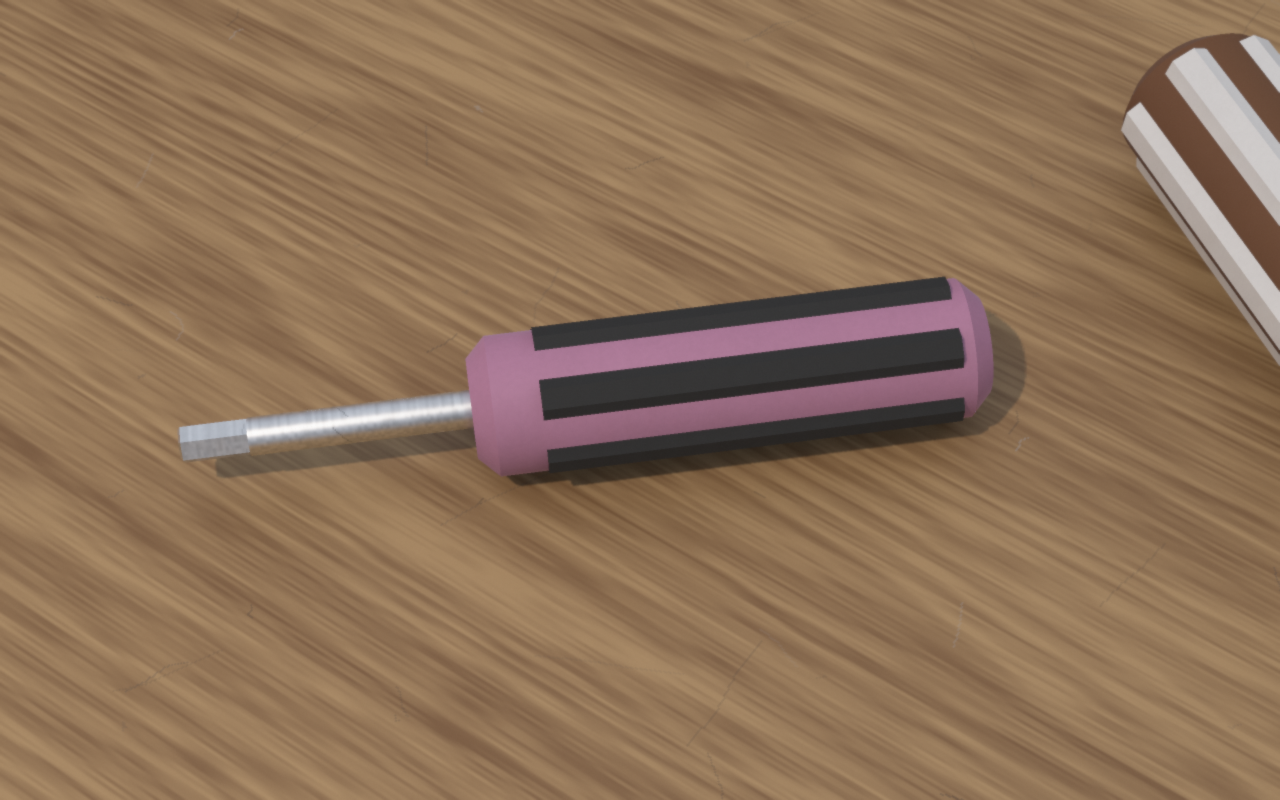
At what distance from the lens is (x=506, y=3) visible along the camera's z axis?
0.431 meters

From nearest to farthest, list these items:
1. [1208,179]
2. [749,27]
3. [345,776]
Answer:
[345,776] < [1208,179] < [749,27]

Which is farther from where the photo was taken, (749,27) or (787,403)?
(749,27)

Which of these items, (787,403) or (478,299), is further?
(478,299)

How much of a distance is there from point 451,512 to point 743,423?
4.5cm

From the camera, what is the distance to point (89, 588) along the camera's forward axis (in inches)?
14.14

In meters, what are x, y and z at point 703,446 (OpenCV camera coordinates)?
(0.009, 0.007, 0.359)

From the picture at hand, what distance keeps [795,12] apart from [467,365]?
0.106m

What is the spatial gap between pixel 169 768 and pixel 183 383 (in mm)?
67

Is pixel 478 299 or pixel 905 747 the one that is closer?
pixel 905 747

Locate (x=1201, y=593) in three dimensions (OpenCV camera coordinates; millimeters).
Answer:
(80, 28, 354)

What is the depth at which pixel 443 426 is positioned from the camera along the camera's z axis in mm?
361

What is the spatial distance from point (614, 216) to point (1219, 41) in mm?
98

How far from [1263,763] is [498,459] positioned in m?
0.114

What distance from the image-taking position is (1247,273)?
366mm

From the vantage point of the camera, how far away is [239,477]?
37.1cm

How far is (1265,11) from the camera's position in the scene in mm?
425

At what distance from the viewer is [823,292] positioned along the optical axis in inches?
14.24

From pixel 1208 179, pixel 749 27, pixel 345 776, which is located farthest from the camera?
pixel 749 27

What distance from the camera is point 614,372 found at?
354 millimetres

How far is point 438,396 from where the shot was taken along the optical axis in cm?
36.1

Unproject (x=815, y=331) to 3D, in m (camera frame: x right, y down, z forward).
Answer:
(0.025, -0.010, 0.357)

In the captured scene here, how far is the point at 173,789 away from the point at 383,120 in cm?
12.7
